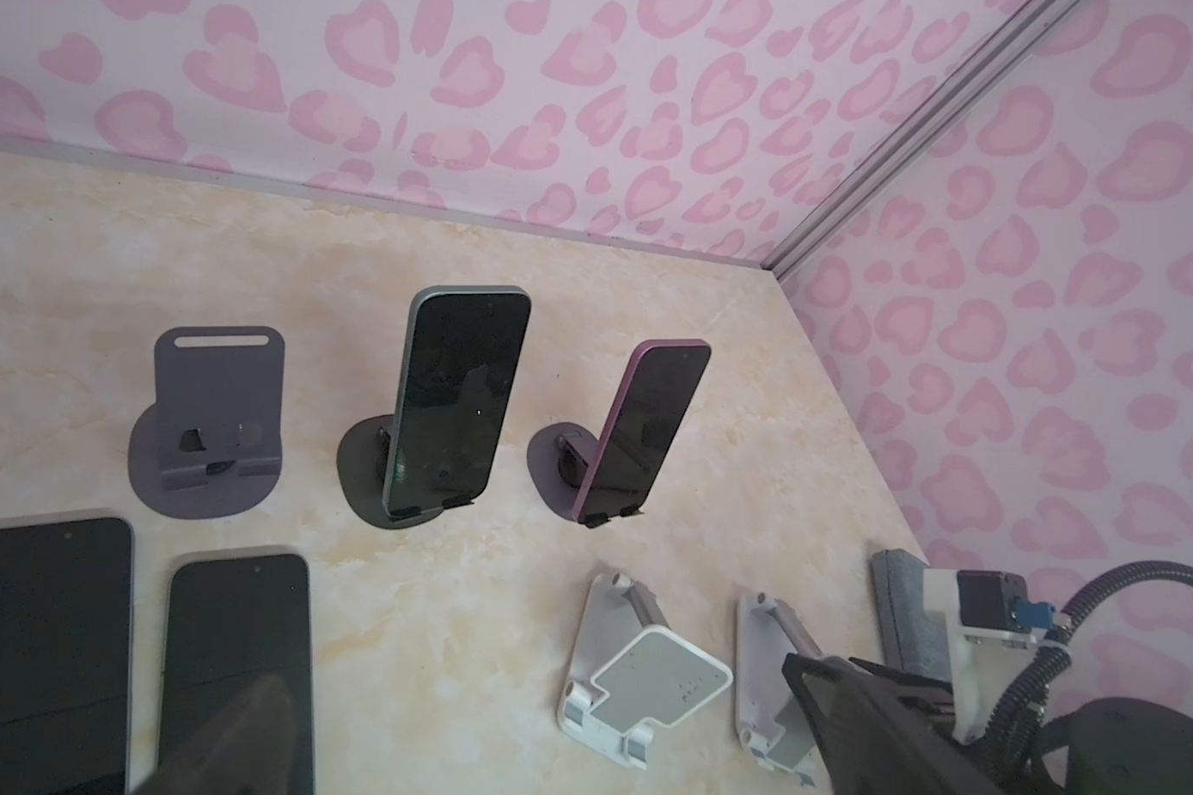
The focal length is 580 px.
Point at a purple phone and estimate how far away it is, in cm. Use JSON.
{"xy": [669, 362], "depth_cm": 38.2}
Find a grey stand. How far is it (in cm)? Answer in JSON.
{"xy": [204, 443], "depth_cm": 31.3}
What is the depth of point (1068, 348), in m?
0.620
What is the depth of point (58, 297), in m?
0.367
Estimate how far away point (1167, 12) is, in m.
0.549
